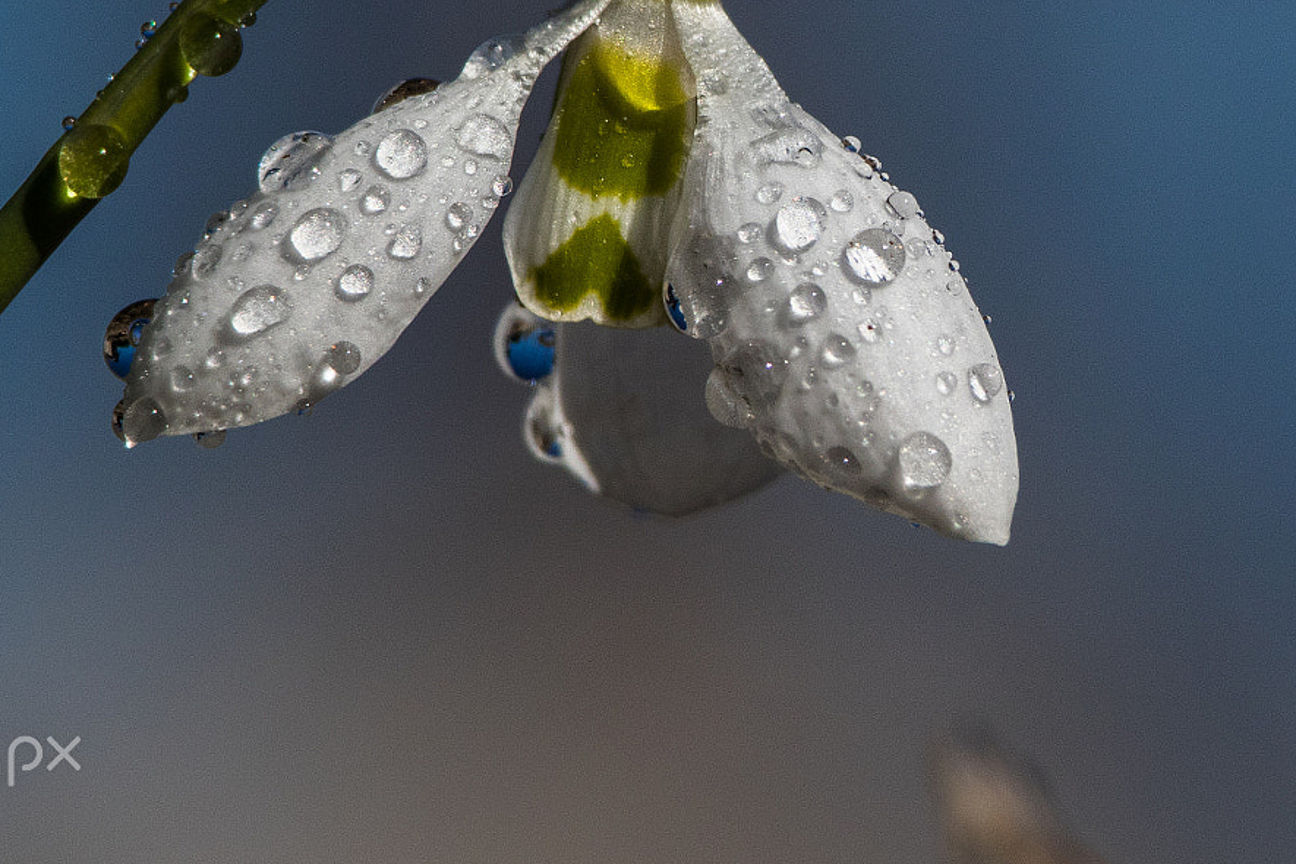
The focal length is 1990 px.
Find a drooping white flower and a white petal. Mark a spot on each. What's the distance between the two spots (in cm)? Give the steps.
Drooping white flower: at (618, 230), depth ≈ 6.9 cm
White petal: at (833, 305), depth ≈ 6.2 cm
Difference across the image ≈ 0.8 cm
Depth difference = 6.9 − 6.2 = 0.7 cm
Straight-line distance = √(difference across the image² + depth difference²) = √(0.8² + 0.7²) = 1.1 cm
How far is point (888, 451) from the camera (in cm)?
6.1
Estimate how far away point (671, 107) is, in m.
0.07
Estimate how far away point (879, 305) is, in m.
0.06
